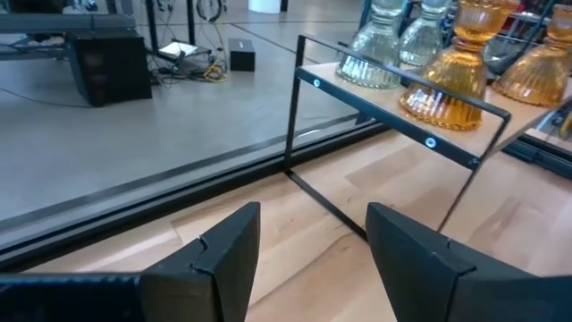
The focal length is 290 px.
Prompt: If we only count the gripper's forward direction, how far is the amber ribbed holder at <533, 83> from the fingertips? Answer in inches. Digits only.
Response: 8.9

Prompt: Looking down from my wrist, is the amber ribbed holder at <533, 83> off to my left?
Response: nope

